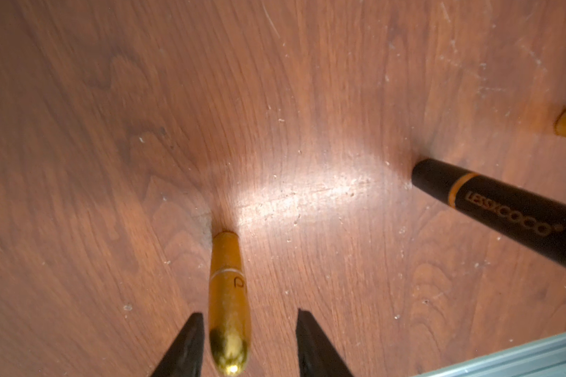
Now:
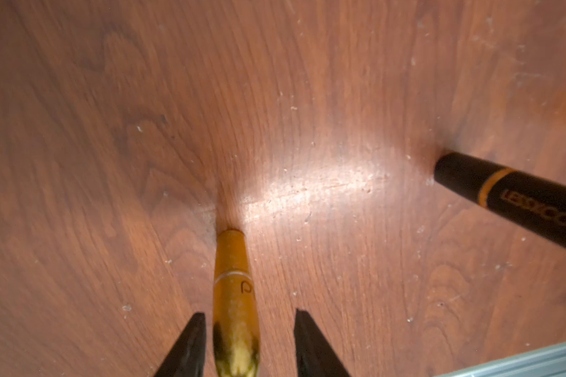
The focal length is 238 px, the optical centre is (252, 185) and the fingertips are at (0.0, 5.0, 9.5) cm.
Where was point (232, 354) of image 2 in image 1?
[225, 340]
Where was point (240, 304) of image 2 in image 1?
[232, 296]
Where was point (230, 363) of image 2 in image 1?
[223, 348]
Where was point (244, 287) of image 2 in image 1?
[236, 282]
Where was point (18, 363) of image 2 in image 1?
[23, 363]
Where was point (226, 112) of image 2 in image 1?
[220, 124]
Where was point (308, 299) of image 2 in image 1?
[299, 297]
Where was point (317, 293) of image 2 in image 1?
[308, 292]
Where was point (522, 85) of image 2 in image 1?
[486, 98]
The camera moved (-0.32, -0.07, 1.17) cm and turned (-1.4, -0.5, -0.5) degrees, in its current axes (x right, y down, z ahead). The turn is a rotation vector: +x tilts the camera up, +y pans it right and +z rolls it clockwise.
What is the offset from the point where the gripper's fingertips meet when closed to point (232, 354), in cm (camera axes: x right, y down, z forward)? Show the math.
In image 1: (225, 340)
Lens distortion: small
Without the rotation = (225, 340) rotated by (1.4, 0.5, 0.5) degrees = (226, 331)
Shift in y = 331 - 354 = -23 px
Pixels from centre = 331 - 185 = 146 px
Depth = (focal length * move down - pixels from centre * move ahead) / shift = (238 * (-0.07) - 146 * 1.17) / (-23) = (-16.66 - 170.82) / (-23) = -187.48 / (-23) = 8.2 cm
Right of the camera: about -0.7 cm
Down from the camera: about 5.5 cm
Offset = (right, down, depth) - fingertips = (-0.7, 5.5, 8.2) - (0.0, 5.0, 9.5) = (-0.7, 0.5, -1.3) cm
Between the fingers? yes
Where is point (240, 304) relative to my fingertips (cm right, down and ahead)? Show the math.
In image 1: (232, 296)
Lens distortion: small
Without the rotation = (232, 296) rotated by (1.4, 0.5, 0.5) degrees = (233, 289)
Shift in y = 289 - 304 = -15 px
Pixels from centre = 289 - 185 = 104 px
Depth = (focal length * move down - pixels from centre * move ahead) / shift = (238 * (-0.07) - 104 * 1.17) / (-15) = (-16.66 - 121.68) / (-15) = -138.34 / (-15) = 9.2 cm
Right of the camera: about -0.5 cm
Down from the camera: about 4.3 cm
Offset = (right, down, depth) - fingertips = (-0.5, 4.3, 9.2) - (0.0, 5.0, 9.5) = (-0.5, -0.7, -0.3) cm
Between the fingers? yes
